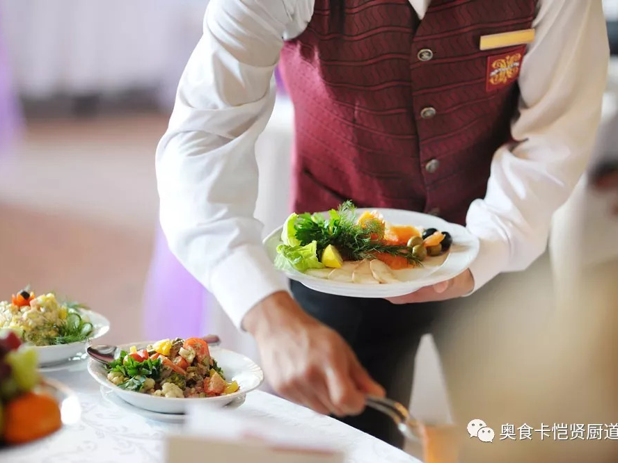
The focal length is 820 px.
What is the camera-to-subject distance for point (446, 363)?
1748 mm

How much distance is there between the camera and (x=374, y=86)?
1.35 metres

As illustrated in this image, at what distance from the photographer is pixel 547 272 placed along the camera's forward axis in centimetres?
166

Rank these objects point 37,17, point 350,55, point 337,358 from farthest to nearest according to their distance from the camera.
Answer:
point 37,17 > point 350,55 > point 337,358

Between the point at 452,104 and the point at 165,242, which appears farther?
the point at 165,242

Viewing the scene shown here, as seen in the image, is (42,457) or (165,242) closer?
(42,457)

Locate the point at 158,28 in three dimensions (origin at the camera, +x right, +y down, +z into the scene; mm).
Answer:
(-1134, -1532, 6154)

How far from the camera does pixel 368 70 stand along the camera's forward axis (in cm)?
134

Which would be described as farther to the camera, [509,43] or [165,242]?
[165,242]

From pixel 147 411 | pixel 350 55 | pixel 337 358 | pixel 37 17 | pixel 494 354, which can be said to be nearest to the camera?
pixel 337 358

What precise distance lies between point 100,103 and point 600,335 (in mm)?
4703

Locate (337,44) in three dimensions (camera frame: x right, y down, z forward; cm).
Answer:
(5, -30, 132)

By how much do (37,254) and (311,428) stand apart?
290cm

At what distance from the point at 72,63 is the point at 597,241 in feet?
14.8

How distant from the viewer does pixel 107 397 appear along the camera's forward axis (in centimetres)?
112

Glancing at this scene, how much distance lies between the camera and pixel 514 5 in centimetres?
135

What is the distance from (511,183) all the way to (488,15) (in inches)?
11.3

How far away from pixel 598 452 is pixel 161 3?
4903mm

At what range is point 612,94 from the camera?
2.40 m

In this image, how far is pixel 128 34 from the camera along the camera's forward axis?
19.9 feet

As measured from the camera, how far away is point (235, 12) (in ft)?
3.86

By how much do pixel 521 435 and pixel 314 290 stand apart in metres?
0.52

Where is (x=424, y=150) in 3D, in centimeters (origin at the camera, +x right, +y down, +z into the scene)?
(20, -14, 143)
